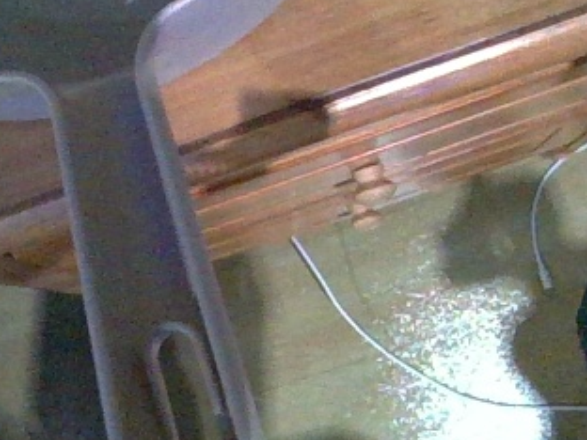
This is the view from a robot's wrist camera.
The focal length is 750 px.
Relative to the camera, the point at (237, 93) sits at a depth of 26.4 cm.
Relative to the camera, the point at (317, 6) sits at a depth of 26.7 cm.
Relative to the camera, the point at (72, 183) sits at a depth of 18.4 cm.
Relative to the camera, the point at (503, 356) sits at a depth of 74.1 cm.
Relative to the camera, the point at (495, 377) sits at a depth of 73.9 cm.
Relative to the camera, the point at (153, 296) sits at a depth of 17.9 cm.
